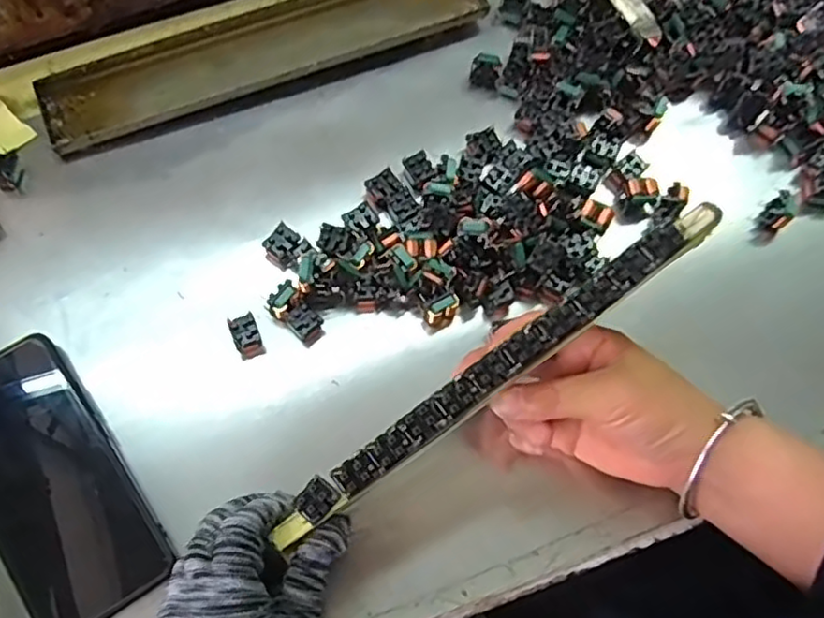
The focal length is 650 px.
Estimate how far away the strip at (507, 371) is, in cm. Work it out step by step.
Opposite edges: (270, 537), (716, 207)
Physical size ≈ 26.2 cm
Size in pixels = sqrt((716 - 270)^2 + (537 - 207)^2) = 555 px
Distance = focal length * physical size / size in pixels = 650 * 26.2 / 555 = 30.7 cm
